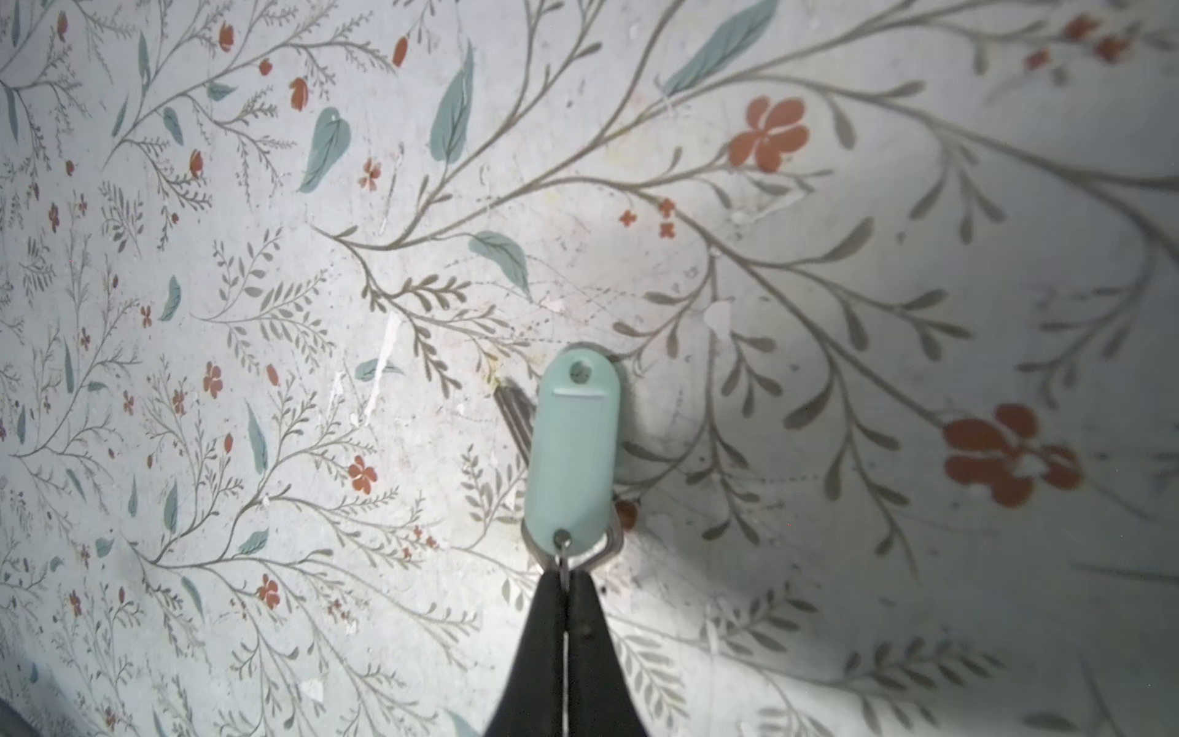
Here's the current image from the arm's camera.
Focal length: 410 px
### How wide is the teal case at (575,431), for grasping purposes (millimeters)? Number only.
22

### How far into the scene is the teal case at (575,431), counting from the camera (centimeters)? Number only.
10.6

